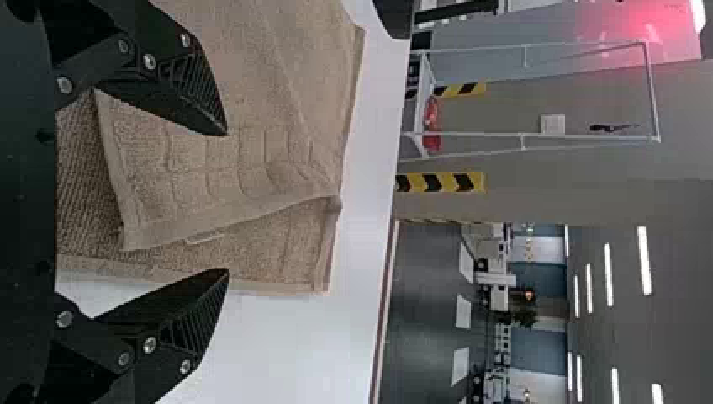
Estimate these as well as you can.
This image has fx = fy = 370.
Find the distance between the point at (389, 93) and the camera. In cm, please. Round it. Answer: 60 cm
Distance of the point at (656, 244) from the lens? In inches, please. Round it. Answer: 194 in
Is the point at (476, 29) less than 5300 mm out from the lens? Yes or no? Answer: yes
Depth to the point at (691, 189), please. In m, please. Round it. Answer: 1.78 m
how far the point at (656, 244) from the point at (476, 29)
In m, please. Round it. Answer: 4.50 m
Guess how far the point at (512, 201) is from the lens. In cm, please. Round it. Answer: 225 cm
